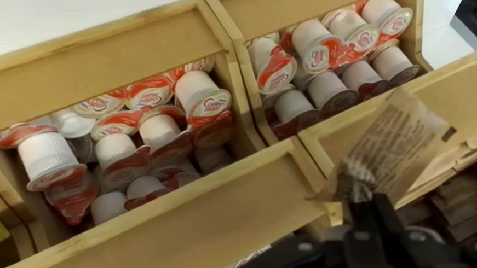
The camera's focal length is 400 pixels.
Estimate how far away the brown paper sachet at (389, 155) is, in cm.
15.1
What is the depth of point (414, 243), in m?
0.125
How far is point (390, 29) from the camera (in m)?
0.323
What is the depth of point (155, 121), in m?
0.293
